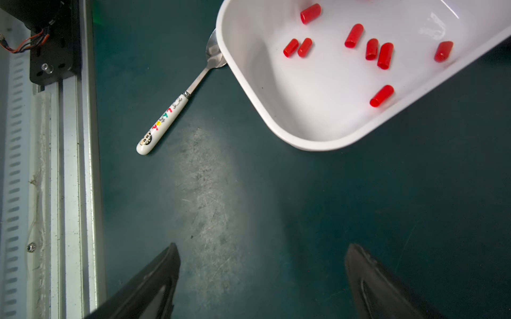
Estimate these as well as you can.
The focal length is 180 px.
> Alignment to the box at (304,110), two components please: lateral and vertical. Round it. Spell it out.
five centimetres right, four centimetres up
> For the next grasp on the spoon at (171,110), shift left or shift right?
left
